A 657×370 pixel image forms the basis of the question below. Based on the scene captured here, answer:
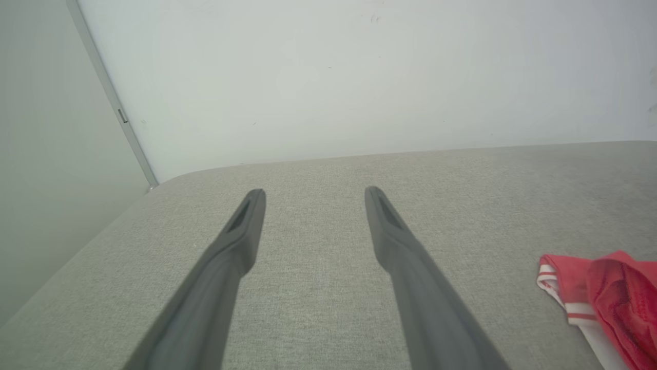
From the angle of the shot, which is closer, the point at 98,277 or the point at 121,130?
the point at 98,277

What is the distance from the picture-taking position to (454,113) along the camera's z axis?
0.634 m

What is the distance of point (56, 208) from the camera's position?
1.585 ft

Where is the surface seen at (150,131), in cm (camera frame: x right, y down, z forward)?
(-50.4, -12.7, 69.3)

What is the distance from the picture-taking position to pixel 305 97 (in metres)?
0.631

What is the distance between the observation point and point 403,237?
0.253 feet

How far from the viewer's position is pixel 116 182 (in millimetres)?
633

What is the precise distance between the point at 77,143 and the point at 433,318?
0.768 metres

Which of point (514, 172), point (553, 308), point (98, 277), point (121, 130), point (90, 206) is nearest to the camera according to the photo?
point (553, 308)

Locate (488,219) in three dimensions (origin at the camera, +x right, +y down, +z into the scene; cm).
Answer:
(18.6, 4.9, 29.3)

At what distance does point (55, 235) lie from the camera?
476 millimetres

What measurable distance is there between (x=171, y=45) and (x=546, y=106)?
0.935 meters

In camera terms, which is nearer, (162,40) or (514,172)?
(514,172)

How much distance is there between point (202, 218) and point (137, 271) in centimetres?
10.0

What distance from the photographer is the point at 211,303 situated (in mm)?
63

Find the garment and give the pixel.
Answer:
(611, 293)

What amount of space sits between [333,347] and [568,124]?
2.657 ft

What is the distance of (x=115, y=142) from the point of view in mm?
638
